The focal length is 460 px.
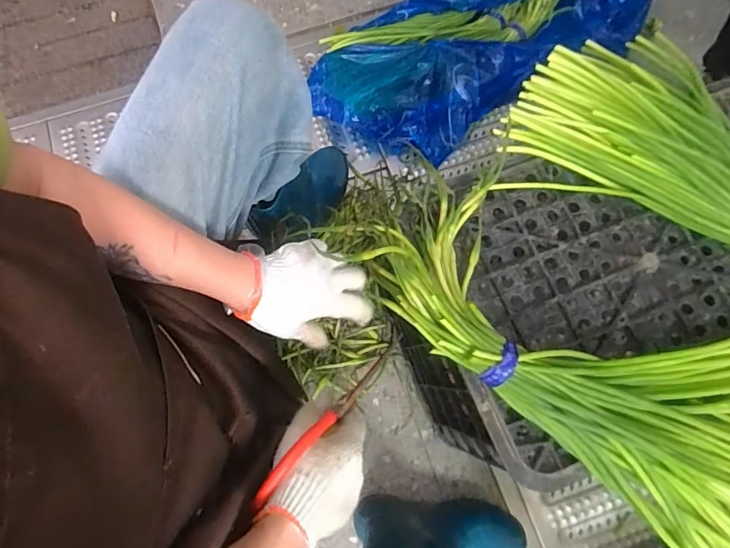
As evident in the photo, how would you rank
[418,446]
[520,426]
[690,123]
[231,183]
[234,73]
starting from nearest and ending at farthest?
[234,73] < [231,183] < [520,426] < [690,123] < [418,446]

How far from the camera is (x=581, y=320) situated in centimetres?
55.0

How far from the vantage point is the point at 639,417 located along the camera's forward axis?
19.63 inches

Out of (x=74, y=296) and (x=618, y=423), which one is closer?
(x=74, y=296)

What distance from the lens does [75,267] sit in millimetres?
221

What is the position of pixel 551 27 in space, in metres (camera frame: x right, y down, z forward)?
(0.343, -0.464, 0.888)

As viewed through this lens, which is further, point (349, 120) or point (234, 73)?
point (349, 120)

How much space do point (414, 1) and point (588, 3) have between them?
12.48 inches

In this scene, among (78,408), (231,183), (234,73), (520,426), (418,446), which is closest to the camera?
(78,408)

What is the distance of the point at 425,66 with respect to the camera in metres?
0.809

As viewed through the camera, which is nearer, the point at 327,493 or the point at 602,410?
the point at 327,493

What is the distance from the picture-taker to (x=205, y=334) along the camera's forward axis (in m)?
0.434

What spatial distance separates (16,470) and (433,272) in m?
0.391

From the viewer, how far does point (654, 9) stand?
3.215ft

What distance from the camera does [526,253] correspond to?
56.0cm

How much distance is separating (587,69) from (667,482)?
0.463m

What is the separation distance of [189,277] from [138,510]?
19.3 cm

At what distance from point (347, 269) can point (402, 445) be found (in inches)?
15.41

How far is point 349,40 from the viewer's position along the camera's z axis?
806 mm

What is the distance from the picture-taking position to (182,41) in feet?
1.204

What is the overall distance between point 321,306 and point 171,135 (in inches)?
8.41

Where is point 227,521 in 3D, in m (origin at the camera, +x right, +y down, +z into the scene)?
(-0.106, 0.186, 0.357)

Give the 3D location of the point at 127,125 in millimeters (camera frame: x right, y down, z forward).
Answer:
(-210, -131, 377)
